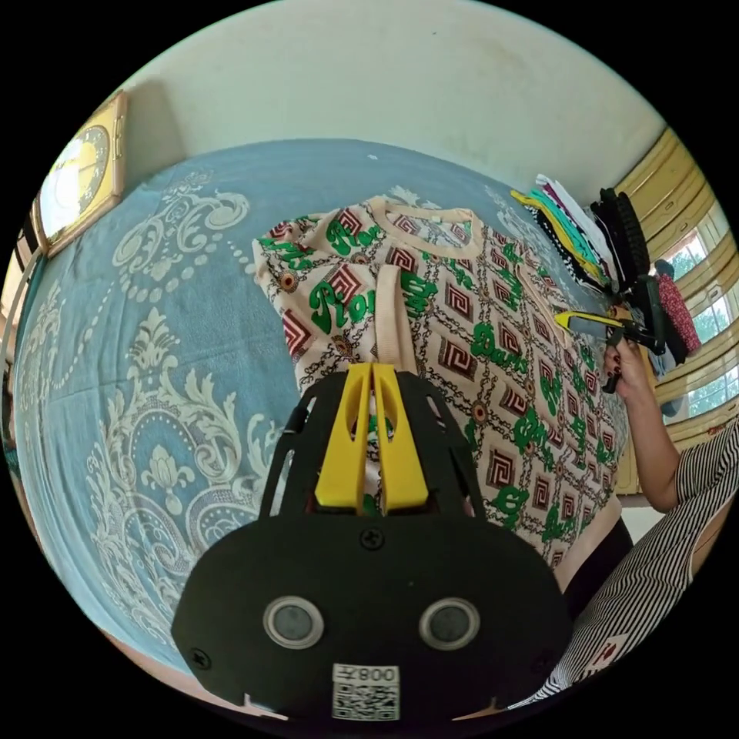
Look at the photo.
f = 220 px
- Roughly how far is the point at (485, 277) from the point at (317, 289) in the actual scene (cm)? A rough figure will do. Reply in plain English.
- Approximately 27 centimetres.
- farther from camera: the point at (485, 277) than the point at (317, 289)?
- Yes.
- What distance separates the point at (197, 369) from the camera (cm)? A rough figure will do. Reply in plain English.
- Approximately 17 centimetres.
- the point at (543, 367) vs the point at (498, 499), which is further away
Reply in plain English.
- The point at (543, 367).
